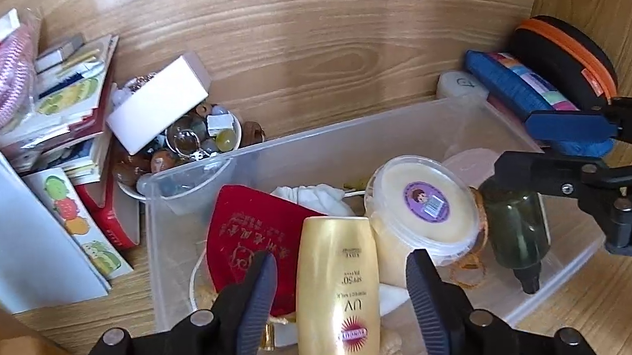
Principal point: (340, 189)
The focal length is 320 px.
Report x, y, z in m for the purple label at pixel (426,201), relative to the camera, with axes x right, y down, z forward.
=> (0.046, 0.013, 0.169)
Where in 3D space is the red pouch, relative to the camera? Use the camera axes x right, y down, z forward and give the answer in m.
=> (-0.051, 0.023, 0.168)
